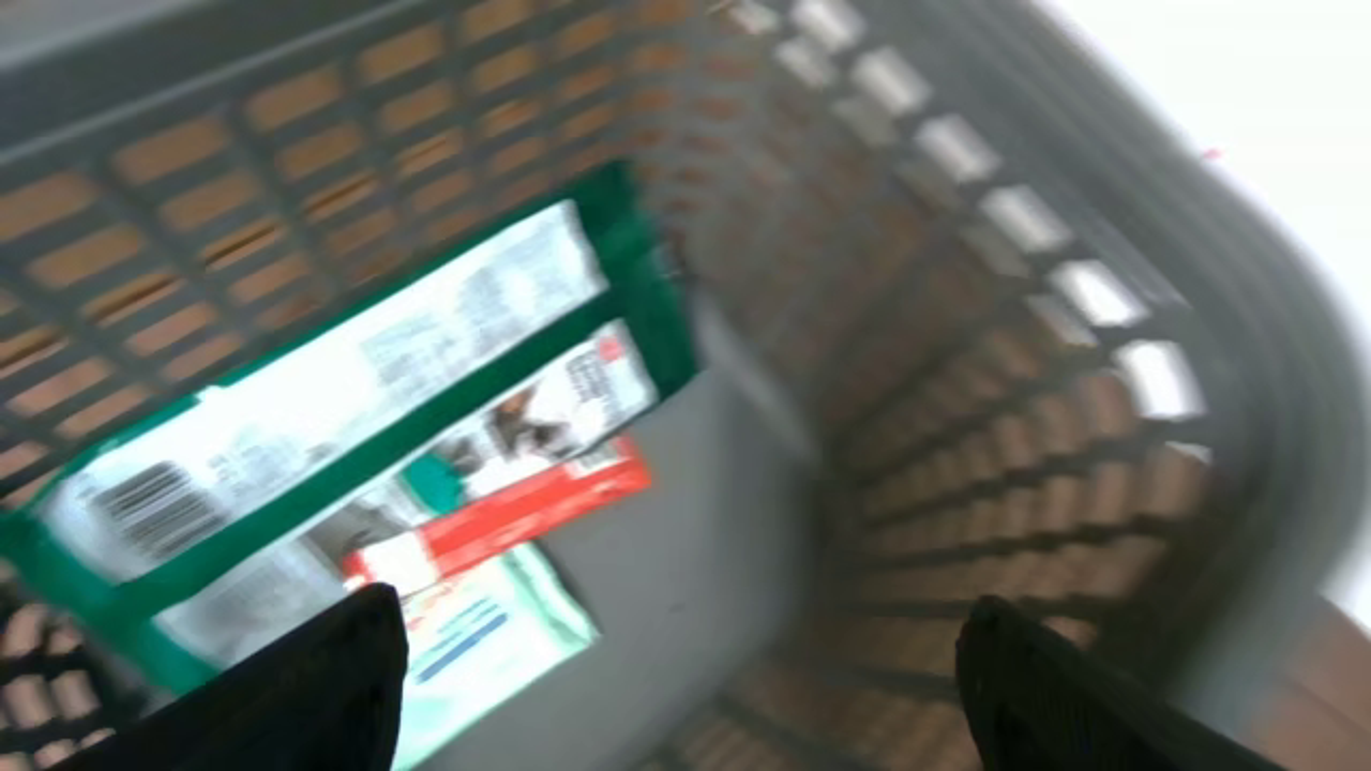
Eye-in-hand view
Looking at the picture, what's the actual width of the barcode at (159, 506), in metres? Roughly 0.034 m
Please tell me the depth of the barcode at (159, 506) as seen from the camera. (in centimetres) Roughly 26.9 cm
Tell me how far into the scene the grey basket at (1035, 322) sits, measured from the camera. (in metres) Roughly 0.258 m
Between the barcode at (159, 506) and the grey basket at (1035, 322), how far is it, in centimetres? Roughly 34.3 cm
